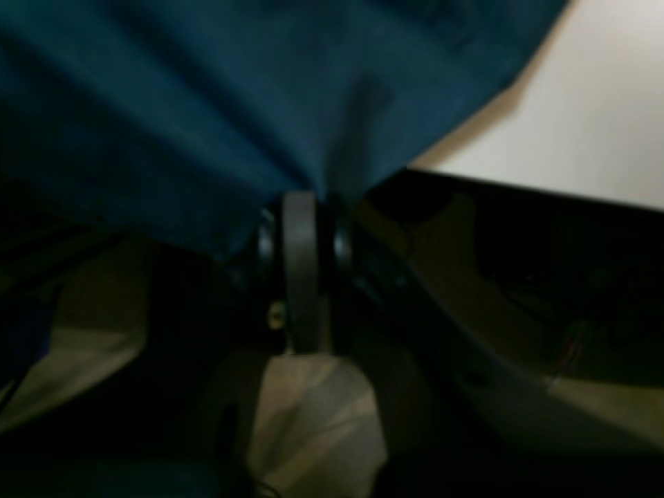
Operator: distance camera the point at (250, 164)
Reply in plain English.
Robot: Roughly 4 inches from the viewpoint.
Operator: does the point at (315, 155) sit further than 9.8 inches away from the lens
Reply YES or NO.
Robot: NO.
Operator: Quick one: depth of the point at (427, 39)? Reply in plain English.
Robot: 5 inches.
Operator: Depth reading at the point at (278, 395)? Reply in plain English.
Robot: Its depth is about 40 inches.
Operator: What's the range from the camera to the point at (618, 146)? Reply in plain English.
Robot: It's about 6 inches away.
Operator: Estimate the distance between the camera and the point at (299, 463). Reply in plain English.
Robot: About 43 inches.
Operator: Taking 13 inches as the threshold, is the point at (629, 65) beyond it from the camera? Reply YES or NO.
Robot: NO.
